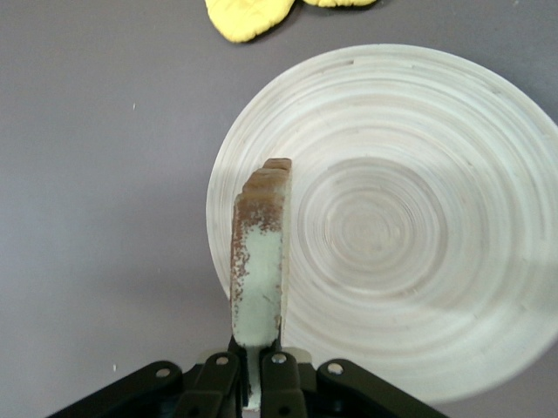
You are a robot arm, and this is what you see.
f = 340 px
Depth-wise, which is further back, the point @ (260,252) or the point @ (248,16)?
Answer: The point @ (248,16)
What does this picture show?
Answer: A black gripper with a pale, brown-marked piece at its front reaches over a round whitish plate on a grey surface.
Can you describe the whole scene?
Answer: A round, whitish plate with a pattern of concentric rings lies on a plain grey surface. A black gripper comes in from the bottom edge, with an upright pale piece, brown towards its tip, in front of the plate. Part of something yellow with rounded edges shows at the top.
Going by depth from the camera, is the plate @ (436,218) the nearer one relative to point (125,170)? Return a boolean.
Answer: True
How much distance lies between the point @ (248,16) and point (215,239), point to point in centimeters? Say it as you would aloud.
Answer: Twenty-two centimetres
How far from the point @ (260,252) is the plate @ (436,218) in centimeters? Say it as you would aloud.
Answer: Twenty-one centimetres
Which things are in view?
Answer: Round whitish plate, black gripper, pale brown-marked piece, yellow item, grey surface
